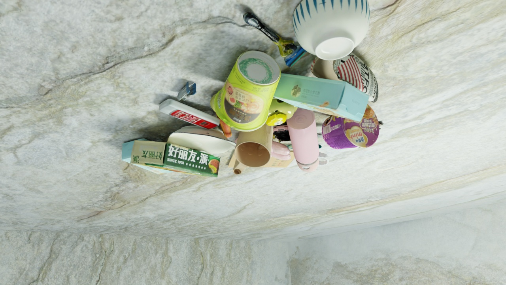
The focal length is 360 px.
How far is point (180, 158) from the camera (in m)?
0.947
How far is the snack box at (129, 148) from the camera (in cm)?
103.7
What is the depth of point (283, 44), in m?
0.579
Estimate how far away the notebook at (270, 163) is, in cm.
117.2
